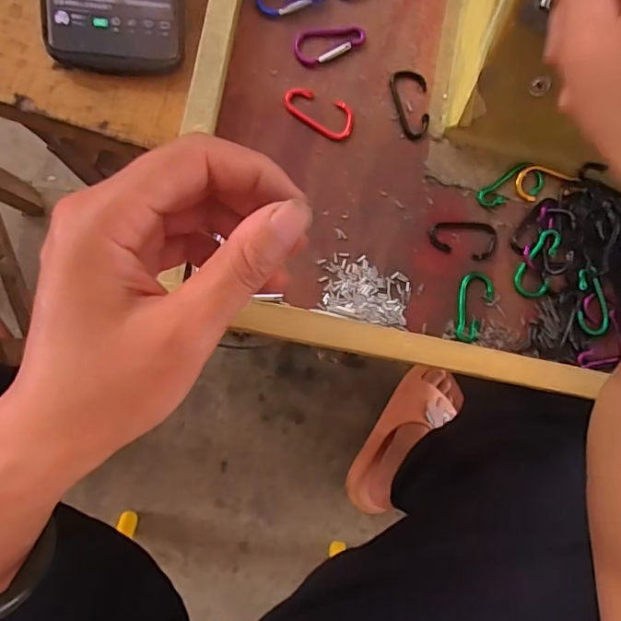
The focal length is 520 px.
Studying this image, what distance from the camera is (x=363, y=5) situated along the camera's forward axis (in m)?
0.324

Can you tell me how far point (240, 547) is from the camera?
31.69 inches

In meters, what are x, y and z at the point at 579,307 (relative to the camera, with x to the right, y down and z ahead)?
(0.172, -0.002, 0.331)

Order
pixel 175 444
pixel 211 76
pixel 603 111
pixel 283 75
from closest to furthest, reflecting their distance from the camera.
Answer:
pixel 603 111
pixel 211 76
pixel 283 75
pixel 175 444

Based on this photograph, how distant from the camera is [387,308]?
314 mm

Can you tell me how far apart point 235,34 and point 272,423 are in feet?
2.005

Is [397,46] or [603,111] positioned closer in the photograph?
[603,111]

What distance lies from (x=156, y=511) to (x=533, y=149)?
728 millimetres

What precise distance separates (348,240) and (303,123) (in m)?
0.076

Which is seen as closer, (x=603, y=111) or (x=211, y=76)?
(x=603, y=111)

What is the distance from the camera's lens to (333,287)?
1.022 feet

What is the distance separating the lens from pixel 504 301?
0.327 meters

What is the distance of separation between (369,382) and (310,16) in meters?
0.587

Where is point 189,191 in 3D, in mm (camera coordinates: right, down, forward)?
(-41, -40, 173)

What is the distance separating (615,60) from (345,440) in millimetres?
702

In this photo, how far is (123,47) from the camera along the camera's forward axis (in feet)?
1.001

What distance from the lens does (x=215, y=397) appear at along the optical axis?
2.593 feet

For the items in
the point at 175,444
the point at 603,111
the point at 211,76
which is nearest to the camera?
the point at 603,111

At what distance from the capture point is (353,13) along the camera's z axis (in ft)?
1.058

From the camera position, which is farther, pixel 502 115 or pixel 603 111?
pixel 502 115

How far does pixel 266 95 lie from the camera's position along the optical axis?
0.311 meters

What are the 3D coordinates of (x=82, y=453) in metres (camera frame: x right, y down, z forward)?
(-0.075, 0.047, 0.168)

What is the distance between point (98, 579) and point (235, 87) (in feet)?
1.202
